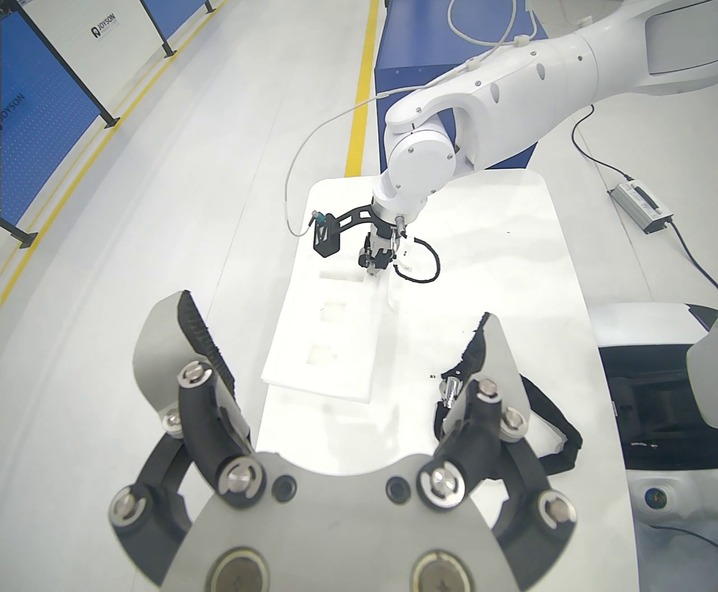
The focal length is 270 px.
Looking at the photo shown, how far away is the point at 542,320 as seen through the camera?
492mm

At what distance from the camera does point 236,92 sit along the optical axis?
2323mm

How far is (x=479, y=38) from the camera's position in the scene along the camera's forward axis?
582mm

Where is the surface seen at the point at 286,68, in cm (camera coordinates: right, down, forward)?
(-52.1, -213.0, 236.1)

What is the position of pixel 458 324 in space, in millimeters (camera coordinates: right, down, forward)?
(221, 46, 517)

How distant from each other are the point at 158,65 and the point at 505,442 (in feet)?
15.645

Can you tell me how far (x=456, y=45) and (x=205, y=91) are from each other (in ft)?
9.282

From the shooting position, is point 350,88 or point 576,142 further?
point 350,88

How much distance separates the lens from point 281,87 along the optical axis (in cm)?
222.4

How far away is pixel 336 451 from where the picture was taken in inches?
17.70

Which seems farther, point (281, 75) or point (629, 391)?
point (281, 75)

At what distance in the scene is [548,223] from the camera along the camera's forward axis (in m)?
0.580

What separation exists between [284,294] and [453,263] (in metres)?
0.930

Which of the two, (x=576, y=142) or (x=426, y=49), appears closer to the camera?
(x=426, y=49)

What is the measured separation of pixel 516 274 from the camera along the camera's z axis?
542 mm

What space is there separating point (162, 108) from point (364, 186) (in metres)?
2.961

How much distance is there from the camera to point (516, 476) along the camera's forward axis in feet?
0.233

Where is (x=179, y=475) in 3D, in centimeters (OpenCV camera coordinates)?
(-4.9, 5.2, 7.7)

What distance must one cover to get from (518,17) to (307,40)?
285.2 cm

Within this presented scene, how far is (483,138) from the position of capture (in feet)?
0.996

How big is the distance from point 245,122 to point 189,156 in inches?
20.05

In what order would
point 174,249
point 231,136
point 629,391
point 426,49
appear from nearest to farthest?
point 426,49 < point 629,391 < point 174,249 < point 231,136

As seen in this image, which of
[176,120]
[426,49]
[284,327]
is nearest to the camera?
[284,327]
